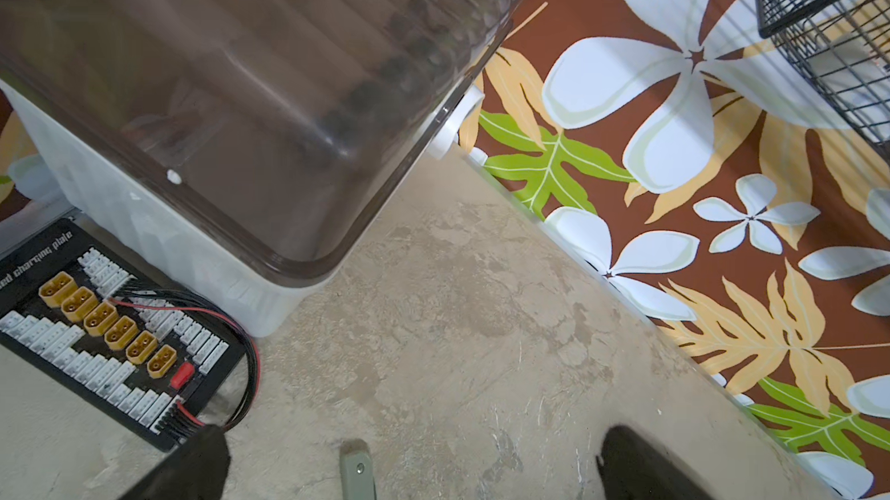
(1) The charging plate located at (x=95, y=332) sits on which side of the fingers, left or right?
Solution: For the charging plate located at (x=95, y=332), it's left.
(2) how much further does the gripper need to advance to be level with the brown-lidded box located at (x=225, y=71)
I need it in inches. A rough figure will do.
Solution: The brown-lidded box located at (x=225, y=71): 2 in.
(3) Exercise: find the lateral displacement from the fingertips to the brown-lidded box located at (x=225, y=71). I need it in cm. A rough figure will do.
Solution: Just about 5 cm to the left.
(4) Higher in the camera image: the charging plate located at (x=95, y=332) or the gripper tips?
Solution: The charging plate located at (x=95, y=332) is higher in the camera image.
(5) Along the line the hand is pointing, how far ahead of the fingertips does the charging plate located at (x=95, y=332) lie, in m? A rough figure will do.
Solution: About 0.11 m.
